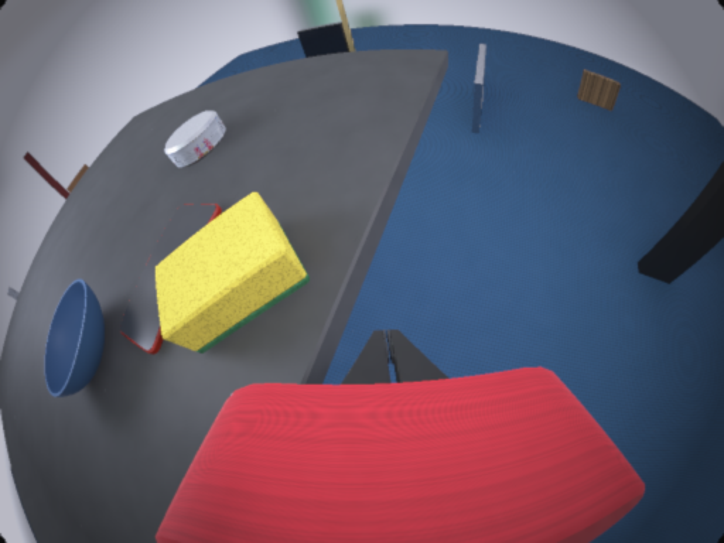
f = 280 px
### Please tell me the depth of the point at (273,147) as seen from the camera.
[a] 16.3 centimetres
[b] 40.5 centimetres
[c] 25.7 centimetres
c

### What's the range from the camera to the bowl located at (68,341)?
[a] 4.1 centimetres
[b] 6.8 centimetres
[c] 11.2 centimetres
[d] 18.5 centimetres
d

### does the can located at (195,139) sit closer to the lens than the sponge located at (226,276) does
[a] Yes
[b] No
b

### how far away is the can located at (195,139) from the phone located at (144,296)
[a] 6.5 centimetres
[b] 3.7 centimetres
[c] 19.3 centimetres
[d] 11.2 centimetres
c

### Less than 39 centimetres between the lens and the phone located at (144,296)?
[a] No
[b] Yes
b

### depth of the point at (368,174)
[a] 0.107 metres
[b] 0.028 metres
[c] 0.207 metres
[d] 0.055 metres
c

